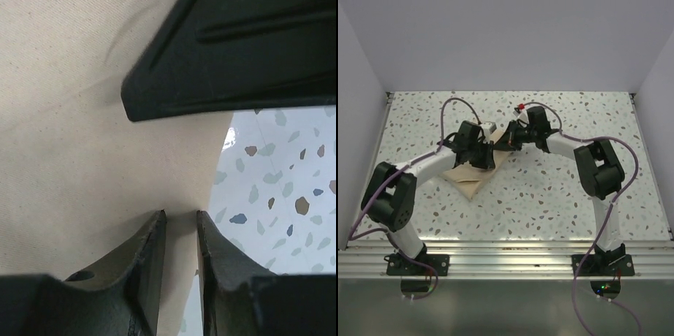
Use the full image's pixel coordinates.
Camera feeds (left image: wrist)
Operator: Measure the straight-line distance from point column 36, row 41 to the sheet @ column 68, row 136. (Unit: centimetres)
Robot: 4
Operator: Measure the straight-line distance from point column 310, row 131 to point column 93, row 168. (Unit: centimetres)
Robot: 19
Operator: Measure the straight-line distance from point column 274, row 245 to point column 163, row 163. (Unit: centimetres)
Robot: 16
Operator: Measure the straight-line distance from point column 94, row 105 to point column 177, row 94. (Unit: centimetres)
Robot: 5
